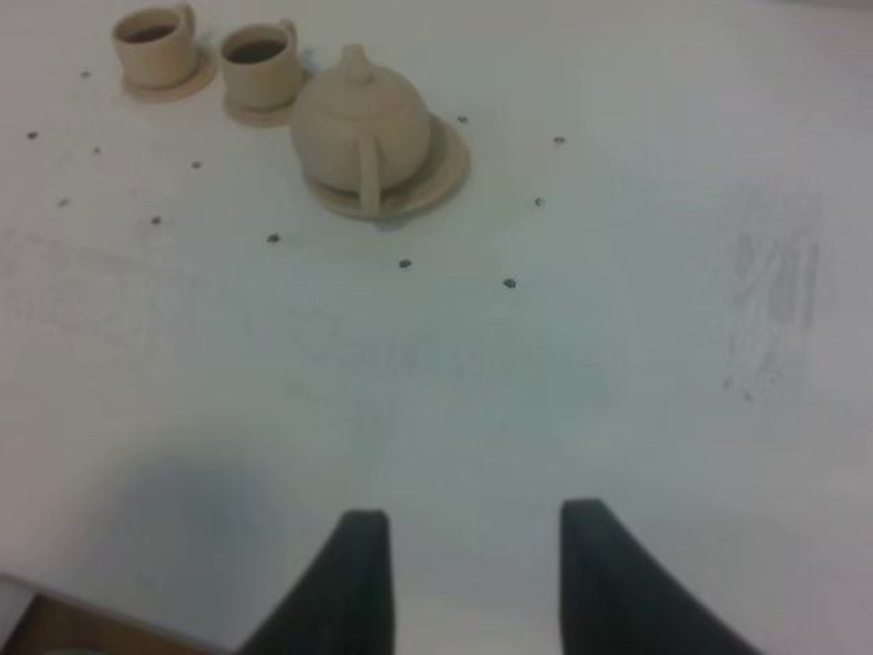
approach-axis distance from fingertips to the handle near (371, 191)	39 cm
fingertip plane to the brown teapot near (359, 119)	40 cm
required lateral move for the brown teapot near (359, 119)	left
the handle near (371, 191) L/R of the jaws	left
